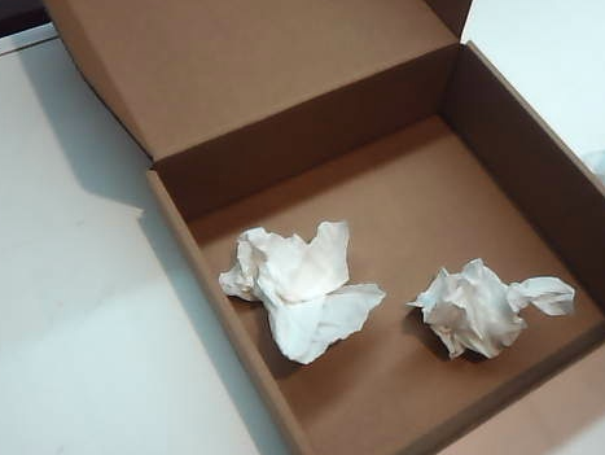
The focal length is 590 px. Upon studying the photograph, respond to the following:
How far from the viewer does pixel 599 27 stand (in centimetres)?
45.2

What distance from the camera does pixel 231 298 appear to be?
332 millimetres

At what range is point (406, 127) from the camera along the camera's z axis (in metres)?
0.394

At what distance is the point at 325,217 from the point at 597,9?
29.3 cm

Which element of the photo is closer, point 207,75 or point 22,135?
point 207,75

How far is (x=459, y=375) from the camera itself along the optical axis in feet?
1.021

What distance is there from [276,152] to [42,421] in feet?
0.612

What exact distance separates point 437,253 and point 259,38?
162mm

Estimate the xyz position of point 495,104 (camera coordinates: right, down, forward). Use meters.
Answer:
(0.115, -0.073, 0.349)

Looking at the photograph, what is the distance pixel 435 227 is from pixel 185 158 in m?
0.153

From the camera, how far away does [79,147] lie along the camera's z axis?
378 millimetres

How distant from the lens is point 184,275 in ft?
1.109

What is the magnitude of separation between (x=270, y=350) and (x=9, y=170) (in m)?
0.192

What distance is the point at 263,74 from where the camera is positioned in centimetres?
33.4

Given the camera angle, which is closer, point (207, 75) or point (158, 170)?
point (158, 170)

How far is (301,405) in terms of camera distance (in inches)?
11.87

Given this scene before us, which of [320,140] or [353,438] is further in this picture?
[320,140]

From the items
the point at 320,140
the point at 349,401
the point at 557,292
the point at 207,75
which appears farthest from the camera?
the point at 320,140

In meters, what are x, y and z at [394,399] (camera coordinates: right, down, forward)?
(0.048, 0.091, 0.304)

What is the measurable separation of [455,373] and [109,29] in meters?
0.271

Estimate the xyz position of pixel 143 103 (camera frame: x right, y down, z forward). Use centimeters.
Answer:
(-8.3, -6.5, 32.2)

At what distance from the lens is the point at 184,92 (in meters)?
0.326

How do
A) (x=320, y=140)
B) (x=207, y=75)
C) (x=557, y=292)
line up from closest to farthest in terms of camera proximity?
(x=557, y=292) → (x=207, y=75) → (x=320, y=140)
